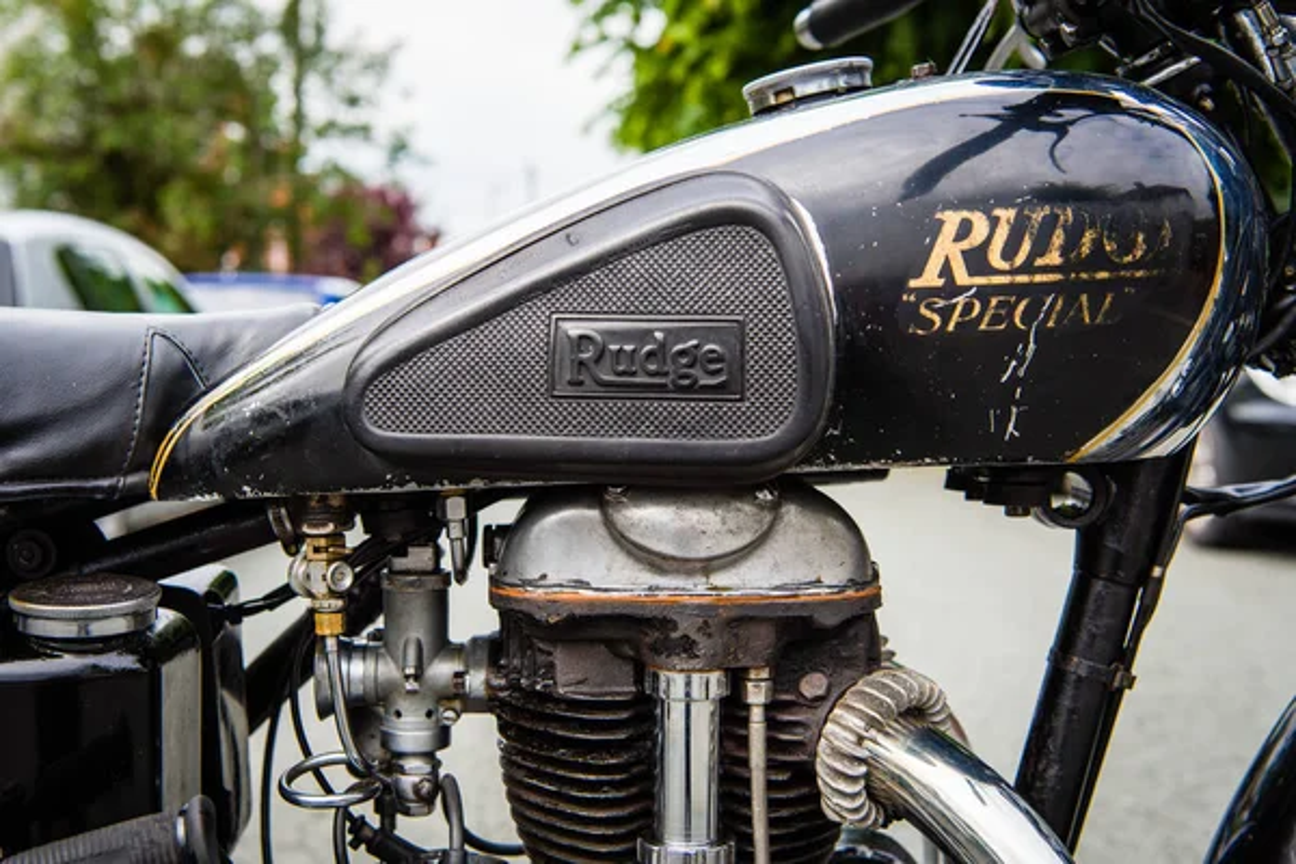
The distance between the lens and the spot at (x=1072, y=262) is 957mm.
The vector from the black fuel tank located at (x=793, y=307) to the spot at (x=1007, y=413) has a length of 131mm.
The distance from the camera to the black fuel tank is 938mm.
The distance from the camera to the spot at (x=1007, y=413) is 967mm.
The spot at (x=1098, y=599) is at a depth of 1107mm.
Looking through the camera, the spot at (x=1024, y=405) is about 966mm away.
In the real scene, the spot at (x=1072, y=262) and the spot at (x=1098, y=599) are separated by 248mm, point to point.
